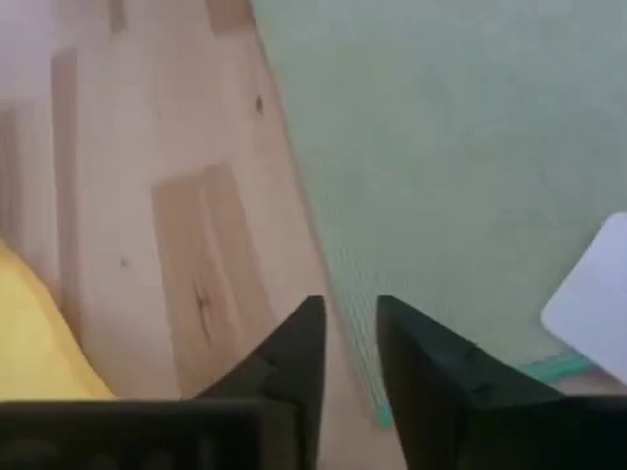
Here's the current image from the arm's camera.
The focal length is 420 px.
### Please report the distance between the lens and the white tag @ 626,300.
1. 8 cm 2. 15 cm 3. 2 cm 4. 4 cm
2.

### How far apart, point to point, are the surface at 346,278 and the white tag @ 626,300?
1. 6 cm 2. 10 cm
2.

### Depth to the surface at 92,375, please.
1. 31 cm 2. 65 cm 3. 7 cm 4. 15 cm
4.

